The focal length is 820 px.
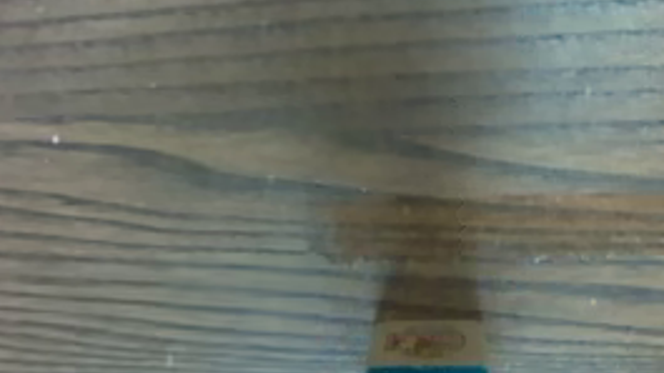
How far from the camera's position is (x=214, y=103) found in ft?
0.701

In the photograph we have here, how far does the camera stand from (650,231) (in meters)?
0.204

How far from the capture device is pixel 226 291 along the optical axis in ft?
0.733

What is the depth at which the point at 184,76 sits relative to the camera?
0.700ft

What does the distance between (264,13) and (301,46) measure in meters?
0.012

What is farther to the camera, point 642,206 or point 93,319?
point 93,319

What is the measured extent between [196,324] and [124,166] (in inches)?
1.80

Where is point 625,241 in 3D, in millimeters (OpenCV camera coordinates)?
(78, 14, 206)

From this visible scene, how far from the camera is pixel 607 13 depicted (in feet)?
0.642

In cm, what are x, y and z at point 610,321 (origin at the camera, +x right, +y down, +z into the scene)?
(7.6, 3.7, 21.1)

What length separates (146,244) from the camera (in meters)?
0.223

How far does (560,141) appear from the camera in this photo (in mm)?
203

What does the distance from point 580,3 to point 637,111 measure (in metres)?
0.031

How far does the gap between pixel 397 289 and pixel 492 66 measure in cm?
6.4

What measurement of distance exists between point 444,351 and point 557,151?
0.059 meters

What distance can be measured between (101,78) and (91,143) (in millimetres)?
17

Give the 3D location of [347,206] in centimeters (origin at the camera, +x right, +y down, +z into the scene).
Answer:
(0.5, 0.5, 21.4)

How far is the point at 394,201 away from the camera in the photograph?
0.697 feet

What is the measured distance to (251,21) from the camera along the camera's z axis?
208 millimetres

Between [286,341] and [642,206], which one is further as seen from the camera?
[286,341]
